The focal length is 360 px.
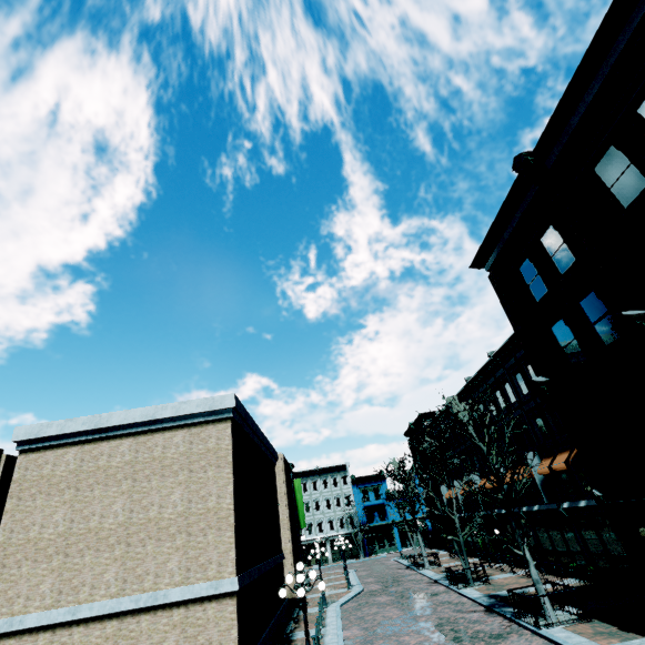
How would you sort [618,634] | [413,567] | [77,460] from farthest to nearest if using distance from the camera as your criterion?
[413,567], [77,460], [618,634]

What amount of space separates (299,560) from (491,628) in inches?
1027

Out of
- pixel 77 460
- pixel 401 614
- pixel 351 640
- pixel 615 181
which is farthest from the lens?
pixel 401 614

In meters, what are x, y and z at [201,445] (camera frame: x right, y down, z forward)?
(-5.23, 5.34, 15.13)

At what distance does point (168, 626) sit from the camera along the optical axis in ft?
39.6

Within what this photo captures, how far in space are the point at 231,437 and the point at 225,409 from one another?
1304 millimetres

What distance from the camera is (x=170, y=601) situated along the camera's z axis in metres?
12.3

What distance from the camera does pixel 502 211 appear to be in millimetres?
15154

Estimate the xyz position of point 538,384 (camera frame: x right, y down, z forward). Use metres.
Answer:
(8.47, 2.47, 13.95)

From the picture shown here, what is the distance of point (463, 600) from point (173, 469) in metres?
18.0

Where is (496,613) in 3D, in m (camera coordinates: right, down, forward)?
(8.15, 13.68, 16.42)

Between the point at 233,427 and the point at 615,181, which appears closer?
the point at 615,181

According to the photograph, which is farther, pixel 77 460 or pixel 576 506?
pixel 576 506

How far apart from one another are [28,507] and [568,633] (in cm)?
2102

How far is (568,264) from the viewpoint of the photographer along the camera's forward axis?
42.1 ft

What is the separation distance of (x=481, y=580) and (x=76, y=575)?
78.0 feet

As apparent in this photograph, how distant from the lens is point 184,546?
13.3 m

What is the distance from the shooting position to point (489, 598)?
18.7 metres

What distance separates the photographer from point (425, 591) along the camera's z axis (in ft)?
78.0

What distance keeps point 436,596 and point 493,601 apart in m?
4.81

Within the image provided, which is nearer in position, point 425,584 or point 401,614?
point 401,614

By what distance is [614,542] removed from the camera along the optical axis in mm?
17587

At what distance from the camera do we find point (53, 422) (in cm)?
1552
